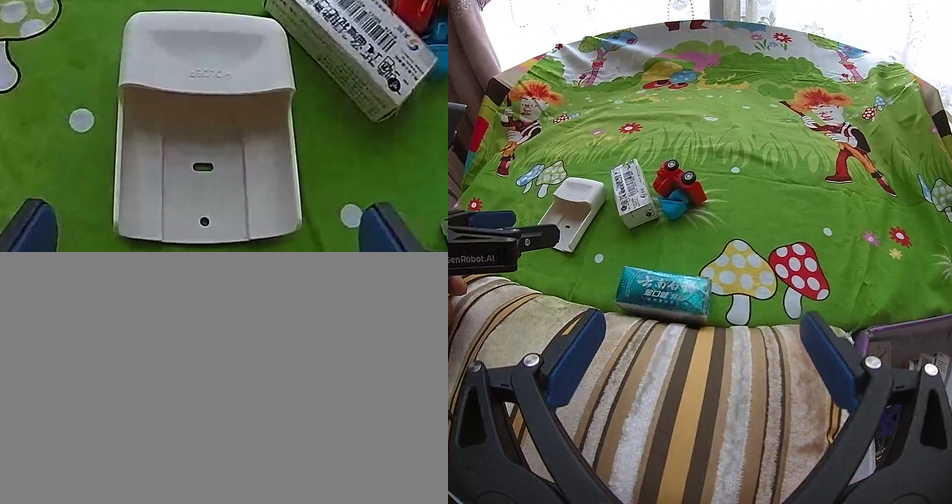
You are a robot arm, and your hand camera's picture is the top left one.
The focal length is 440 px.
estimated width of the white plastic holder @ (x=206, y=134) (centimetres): 6.4
